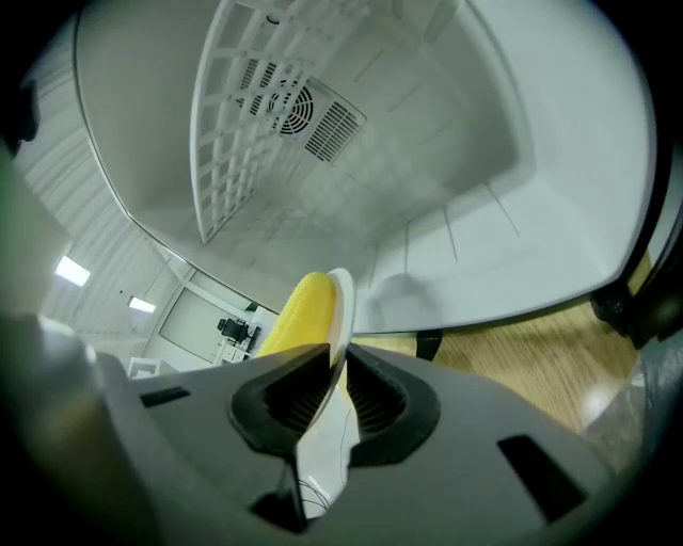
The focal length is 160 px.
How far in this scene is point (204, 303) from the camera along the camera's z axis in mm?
3917

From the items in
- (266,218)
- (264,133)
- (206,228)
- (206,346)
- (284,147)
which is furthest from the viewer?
(206,346)

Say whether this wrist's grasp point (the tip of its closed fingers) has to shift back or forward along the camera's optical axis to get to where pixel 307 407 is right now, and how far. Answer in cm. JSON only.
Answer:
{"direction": "back", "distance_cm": 2.6}

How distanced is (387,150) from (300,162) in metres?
0.143

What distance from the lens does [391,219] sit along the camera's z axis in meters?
0.283

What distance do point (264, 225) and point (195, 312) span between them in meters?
5.460

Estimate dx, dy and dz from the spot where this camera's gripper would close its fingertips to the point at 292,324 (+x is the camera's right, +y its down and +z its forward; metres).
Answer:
(-0.033, -0.008, 0.021)

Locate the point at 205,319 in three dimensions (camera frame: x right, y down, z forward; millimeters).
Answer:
(-3968, 1440, 3792)

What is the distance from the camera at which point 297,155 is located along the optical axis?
228mm

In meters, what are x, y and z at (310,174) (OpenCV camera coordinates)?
(-0.054, -0.167, 0.254)

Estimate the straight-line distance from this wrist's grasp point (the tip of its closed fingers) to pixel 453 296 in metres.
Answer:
0.116

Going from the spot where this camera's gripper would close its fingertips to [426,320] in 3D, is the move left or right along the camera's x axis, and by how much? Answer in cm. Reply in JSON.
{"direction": "right", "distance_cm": 9.1}

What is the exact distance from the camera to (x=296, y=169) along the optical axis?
0.249m

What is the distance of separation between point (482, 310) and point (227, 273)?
31.2cm

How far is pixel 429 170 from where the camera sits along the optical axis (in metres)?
0.193

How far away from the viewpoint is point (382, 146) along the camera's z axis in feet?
0.620

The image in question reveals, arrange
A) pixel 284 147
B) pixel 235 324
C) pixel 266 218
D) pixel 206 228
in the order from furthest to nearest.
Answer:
pixel 235 324, pixel 266 218, pixel 284 147, pixel 206 228

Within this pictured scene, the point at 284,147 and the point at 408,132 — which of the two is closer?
the point at 408,132

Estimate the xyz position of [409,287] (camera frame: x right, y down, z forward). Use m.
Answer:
(0.082, 0.021, 0.185)

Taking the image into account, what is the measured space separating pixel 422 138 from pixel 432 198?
92 mm

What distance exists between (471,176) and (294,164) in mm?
275

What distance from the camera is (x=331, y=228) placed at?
13.76 inches

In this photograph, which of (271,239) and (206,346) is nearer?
(271,239)

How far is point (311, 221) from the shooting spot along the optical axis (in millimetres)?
339

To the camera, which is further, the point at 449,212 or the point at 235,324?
the point at 235,324

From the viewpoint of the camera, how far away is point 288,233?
0.301 m

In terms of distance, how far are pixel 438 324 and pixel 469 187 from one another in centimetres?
17.9
